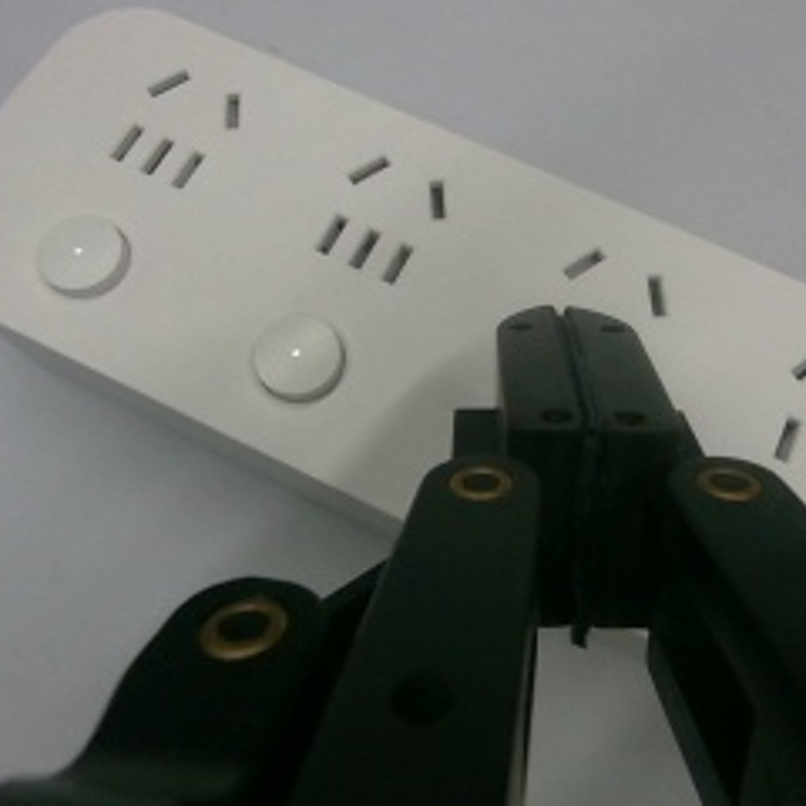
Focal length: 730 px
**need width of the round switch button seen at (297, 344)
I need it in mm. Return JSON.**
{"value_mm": 15}

